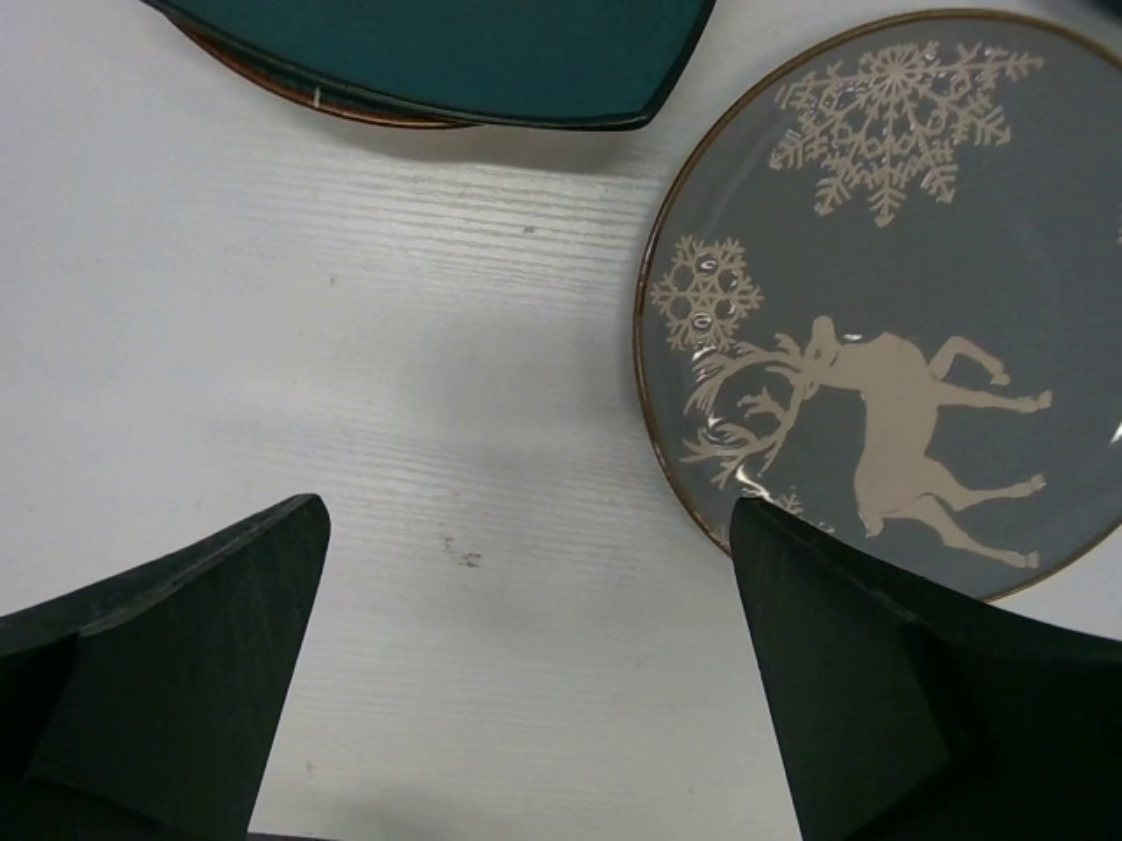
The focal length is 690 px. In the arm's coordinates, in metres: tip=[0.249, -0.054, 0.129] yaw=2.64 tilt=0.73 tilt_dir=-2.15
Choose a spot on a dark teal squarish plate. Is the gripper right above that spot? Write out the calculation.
Dark teal squarish plate: at (519, 62)
Where the gripper would land: (519, 428)
Error right in the image ≈ 0.000 m
Error up in the image ≈ 0.115 m
Image right, in the arm's axes = (cos(yaw), sin(yaw)) = (cos(2.64), sin(2.64)) = (-0.877, 0.481)
Image up, in the arm's axes = (-sin(yaw), cos(yaw)) = (-0.481, -0.877)
Move = error right · image right + error up · image up = 0.000 · (-0.877, 0.481) + 0.115 · (-0.481, -0.877) = (-0.055, -0.101) m
Goal = tip + move = (0.249, -0.054) + (-0.055, -0.101) = (0.194, -0.155) m
Length of the move = √((-0.055)² + (-0.101)²) = 0.115 m
Lined up (within 0.02 m)? 0.115 ≥ 0.02, so no
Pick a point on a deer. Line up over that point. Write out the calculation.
Deer: at (901, 482)
Where the gripper would land: (519, 428)
Error right in the image ≈ 0.147 m
Error up in the image ≈ -0.020 m
Image right, in the arm's axes = (cos(yaw), sin(yaw)) = (cos(2.64), sin(2.64)) = (-0.877, 0.481)
Image up, in the arm's axes = (-sin(yaw), cos(yaw)) = (-0.481, -0.877)
Move = error right · image right + error up · image up = 0.147 · (-0.877, 0.481) + (-0.020) · (-0.481, -0.877) = (-0.119, 0.088) m
Goal = tip + move = (0.249, -0.054) + (-0.119, 0.088) = (0.130, 0.034) m
Length of the move = √((-0.119)² + 0.088²) = 0.148 m
Lined up to begin with (within 0.02 m)? 0.148 ≥ 0.02, so no
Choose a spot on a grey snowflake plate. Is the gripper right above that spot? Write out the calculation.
Grey snowflake plate: at (879, 302)
Where the gripper would land: (519, 428)
Error right in the image ≈ 0.133 m
Error up in the image ≈ 0.048 m
Image right, in the arm's axes = (cos(yaw), sin(yaw)) = (cos(2.64), sin(2.64)) = (-0.877, 0.481)
Image up, in the arm's axes = (-sin(yaw), cos(yaw)) = (-0.481, -0.877)
Move = error right · image right + error up · image up = 0.133 · (-0.877, 0.481) + 0.048 · (-0.481, -0.877) = (-0.140, 0.022) m
Goal = tip + move = (0.249, -0.054) + (-0.140, 0.022) = (0.109, -0.032) m
Length of the move = √((-0.140)² + 0.022²) = 0.142 m
Lined up (within 0.02 m)? 0.142 ≥ 0.02, so no
